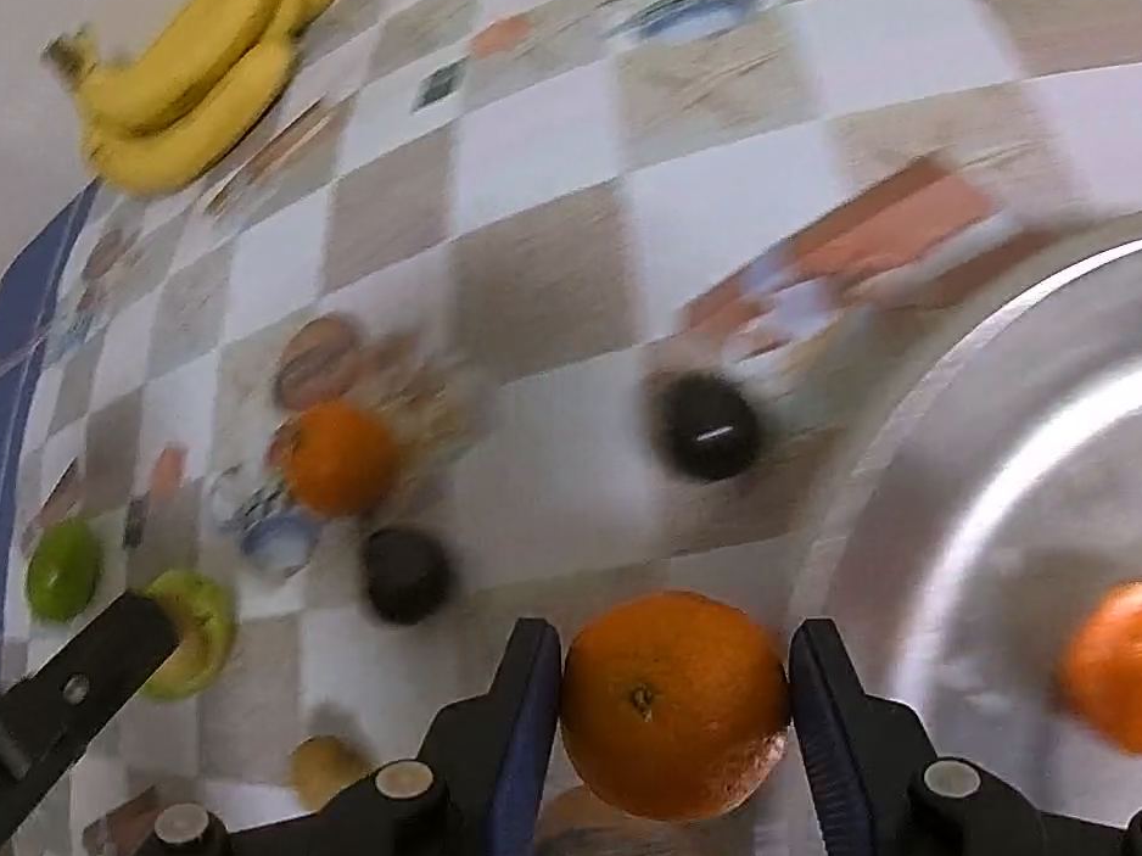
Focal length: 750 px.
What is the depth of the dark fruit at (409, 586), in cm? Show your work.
Real size ≈ 2.7 cm
Opposite edges: (406, 526), (411, 624)
Apparent size = √((411 − 406)² + (624 − 526)²) = 98 px
Depth = focal length × real size / apparent size = 750 × 2.7 / 98 = 20.7 cm
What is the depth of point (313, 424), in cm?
20.9
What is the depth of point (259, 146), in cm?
34.2
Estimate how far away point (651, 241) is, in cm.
22.0
